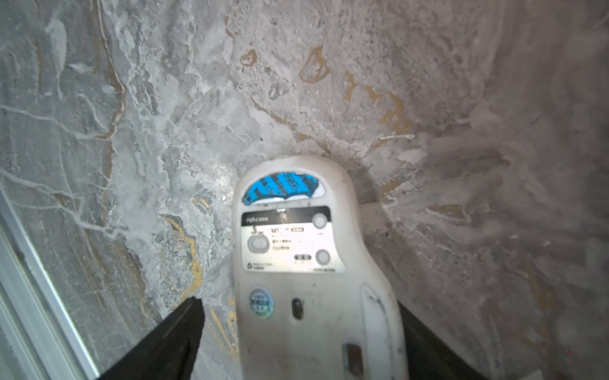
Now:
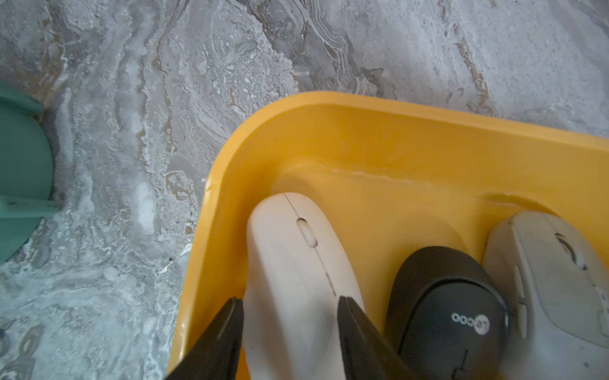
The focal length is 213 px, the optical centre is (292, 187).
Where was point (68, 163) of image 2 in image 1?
out of view
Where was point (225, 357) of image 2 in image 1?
on the gripper
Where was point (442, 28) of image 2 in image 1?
out of view
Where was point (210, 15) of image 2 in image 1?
out of view
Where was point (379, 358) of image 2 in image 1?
on the gripper
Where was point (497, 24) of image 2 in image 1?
out of view
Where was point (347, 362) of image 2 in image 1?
on the gripper
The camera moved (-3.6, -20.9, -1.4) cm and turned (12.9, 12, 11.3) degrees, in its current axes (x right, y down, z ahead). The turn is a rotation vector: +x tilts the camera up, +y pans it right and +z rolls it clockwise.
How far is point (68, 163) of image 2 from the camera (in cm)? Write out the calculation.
In image 1: out of view, so can't triangulate
Depth ≈ 14.3 cm
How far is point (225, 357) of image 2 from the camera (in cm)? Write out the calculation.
In image 1: it moves with the camera, so can't triangulate
Depth ≈ 6.8 cm
